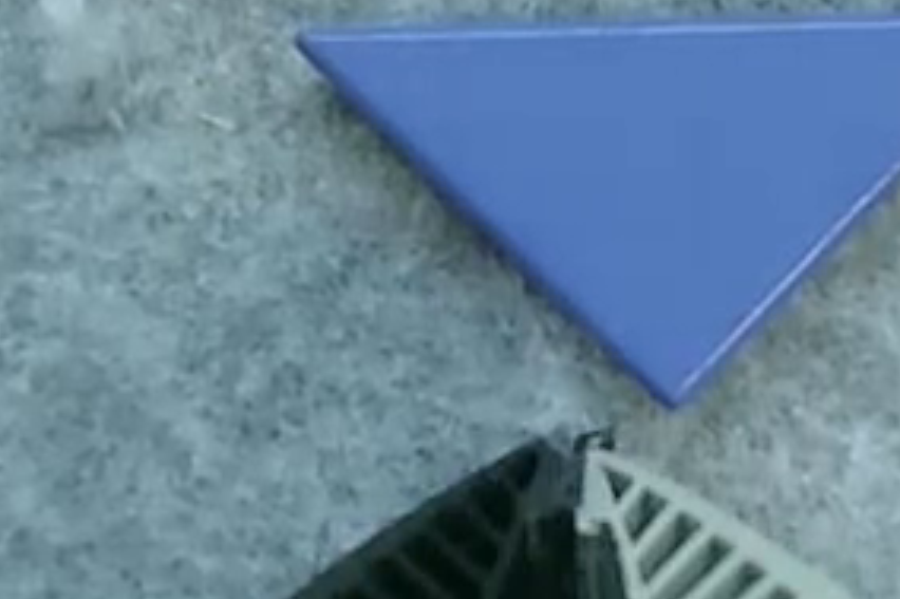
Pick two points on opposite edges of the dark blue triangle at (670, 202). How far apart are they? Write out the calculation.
Real size ≈ 3.1 cm
Edges: (666, 25), (675, 405)
Size in the image = √((675 − 666)² + (405 − 25)²) = 380 px
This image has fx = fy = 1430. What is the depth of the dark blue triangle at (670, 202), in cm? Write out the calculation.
Depth = focal length × real size ÷ size in the image = 1430 × 3.1 ÷ 380 = 11.7 cm
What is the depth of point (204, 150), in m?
0.13
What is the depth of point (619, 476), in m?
0.12
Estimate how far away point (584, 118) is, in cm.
11.7
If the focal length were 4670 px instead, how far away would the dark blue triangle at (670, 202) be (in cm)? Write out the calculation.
Depth = focal length × real size ÷ size in the image = 4670 × 3.1 ÷ 380 = 38.1 cm
